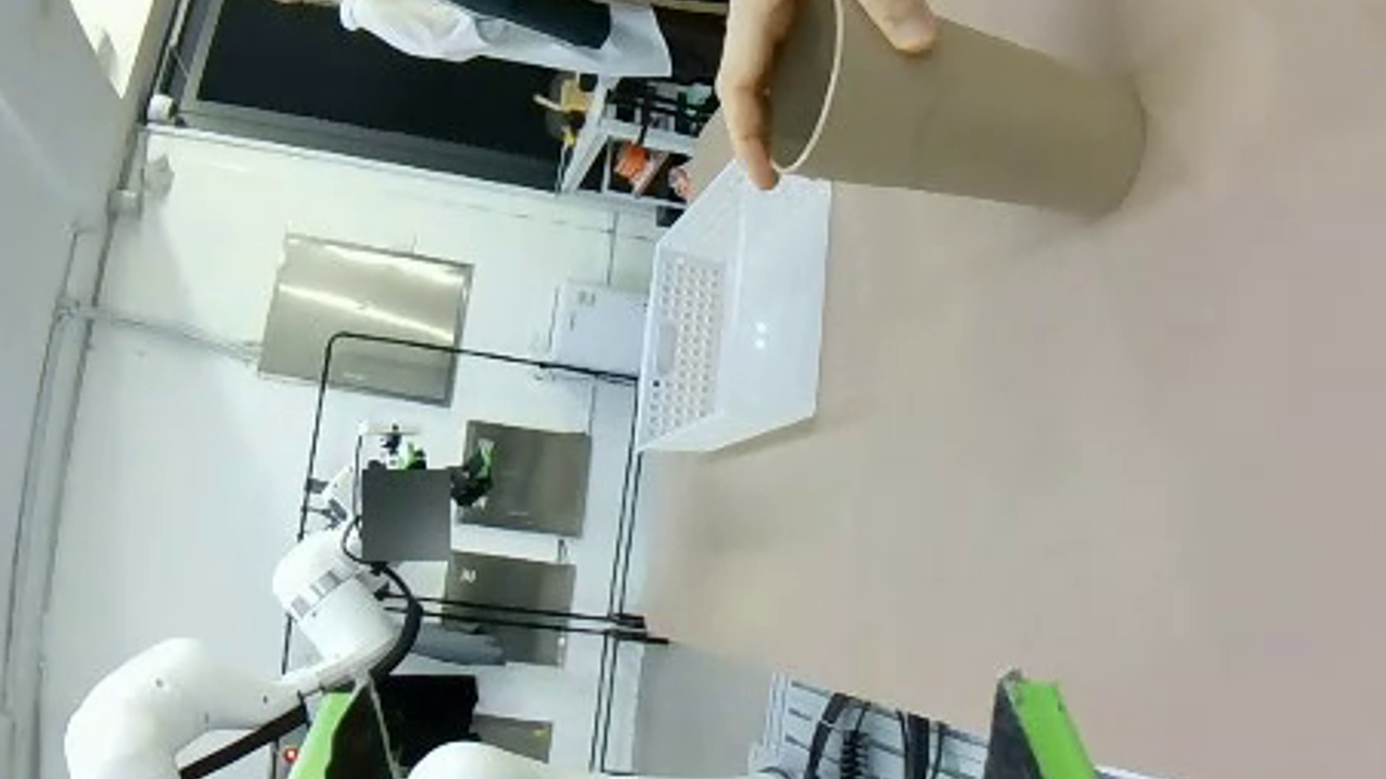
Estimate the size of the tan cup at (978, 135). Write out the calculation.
True size ≈ 17.3 cm
Opposite edges: (778, 64), (1130, 189)
Size in pixels = √((1130 - 778)² + (189 - 64)²) = 374 px
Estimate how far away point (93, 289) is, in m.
3.993
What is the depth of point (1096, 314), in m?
0.498
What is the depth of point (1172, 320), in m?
0.439
